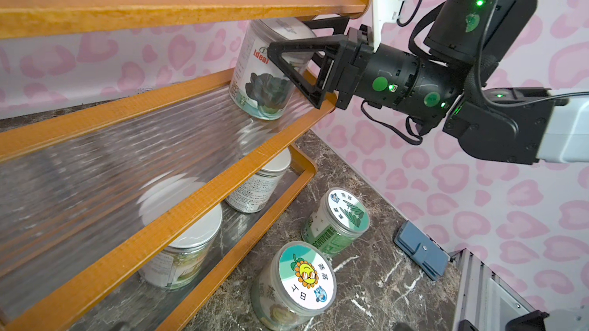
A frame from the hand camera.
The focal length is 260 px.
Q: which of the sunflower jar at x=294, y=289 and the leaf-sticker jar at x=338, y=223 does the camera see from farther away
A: The leaf-sticker jar
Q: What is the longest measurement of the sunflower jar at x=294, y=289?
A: 113 mm
